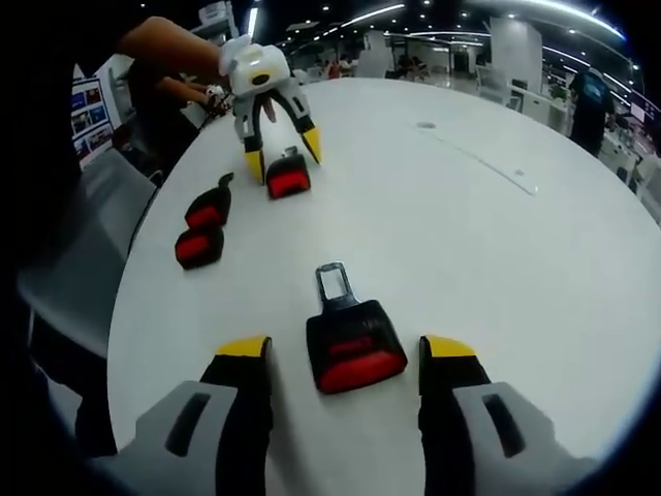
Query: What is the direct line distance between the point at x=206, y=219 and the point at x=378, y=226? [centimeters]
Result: 18.9 centimeters
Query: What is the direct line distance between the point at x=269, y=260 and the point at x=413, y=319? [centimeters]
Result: 12.6 centimeters
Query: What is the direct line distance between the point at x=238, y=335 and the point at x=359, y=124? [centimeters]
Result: 44.2 centimeters
